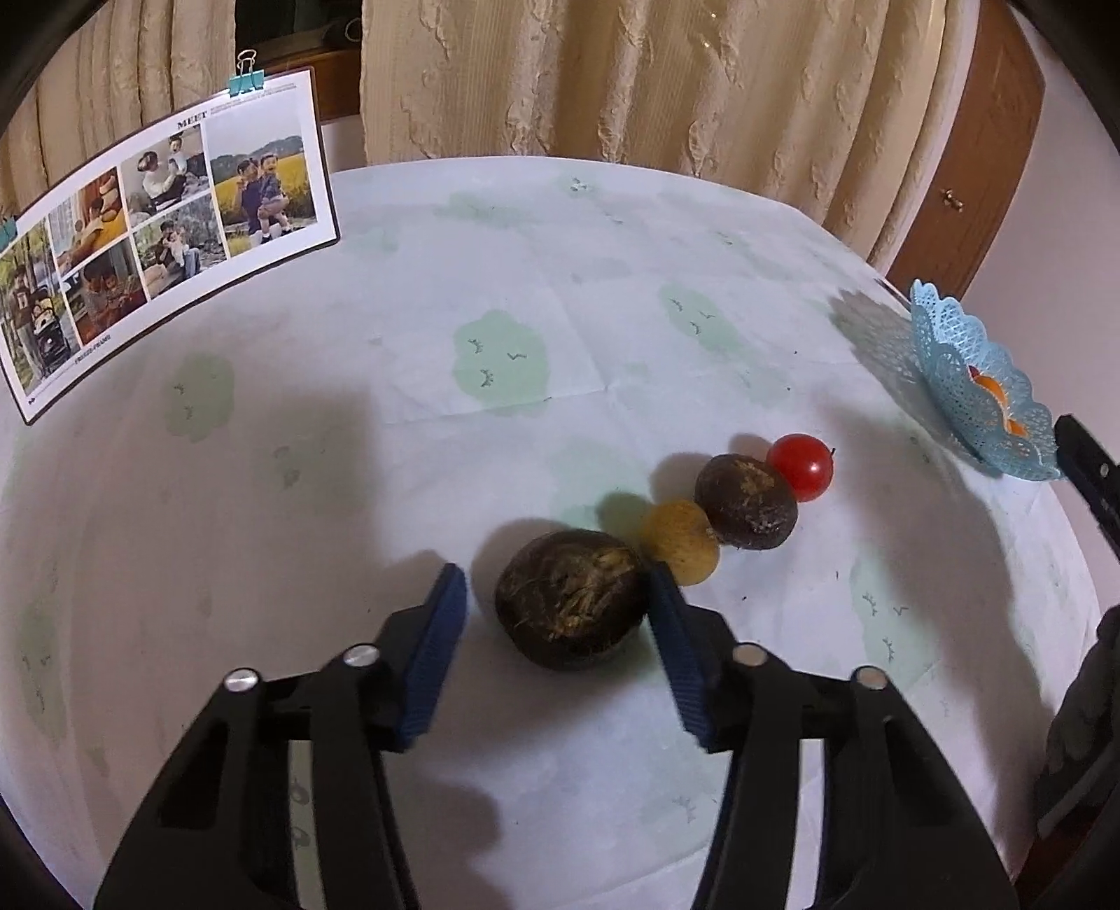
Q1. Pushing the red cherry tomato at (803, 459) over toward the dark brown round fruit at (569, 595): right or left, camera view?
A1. left

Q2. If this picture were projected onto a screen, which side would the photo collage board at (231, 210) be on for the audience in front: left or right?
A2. left

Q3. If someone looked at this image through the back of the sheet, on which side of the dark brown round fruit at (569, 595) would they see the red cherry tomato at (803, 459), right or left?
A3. left

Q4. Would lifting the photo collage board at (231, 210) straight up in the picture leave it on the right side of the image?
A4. no

